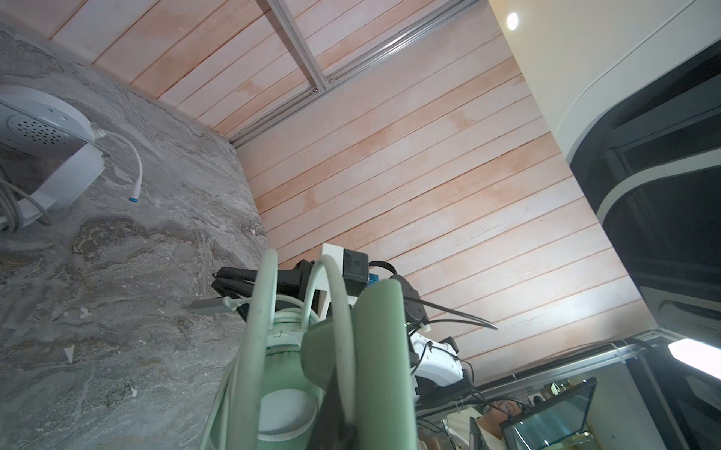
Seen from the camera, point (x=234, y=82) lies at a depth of 72 centimetres.
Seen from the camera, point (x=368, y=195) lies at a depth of 86 centimetres.
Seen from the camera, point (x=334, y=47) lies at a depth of 75 centimetres.
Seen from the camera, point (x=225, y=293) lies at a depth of 25 centimetres.
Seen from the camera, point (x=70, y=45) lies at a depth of 48 centimetres.
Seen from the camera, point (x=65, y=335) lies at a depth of 31 centimetres.
